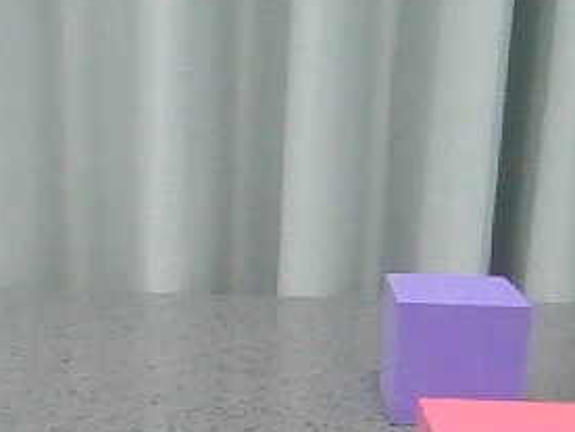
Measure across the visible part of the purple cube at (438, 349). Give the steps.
Physical span ≈ 6.5 cm
Edges: (384, 349), (528, 349)
Apparent span = 528 - 384 = 144 px
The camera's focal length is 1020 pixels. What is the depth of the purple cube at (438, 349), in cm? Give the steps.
Depth = focal length × physical span / apparent span = 1020 × 6.5 / 144 = 46.0 cm
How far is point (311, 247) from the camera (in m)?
0.715
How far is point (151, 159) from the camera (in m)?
0.703
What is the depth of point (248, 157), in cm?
73.1
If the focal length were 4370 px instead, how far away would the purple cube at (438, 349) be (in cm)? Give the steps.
Depth = focal length × physical span / apparent span = 4370 × 6.5 / 144 = 197.3 cm
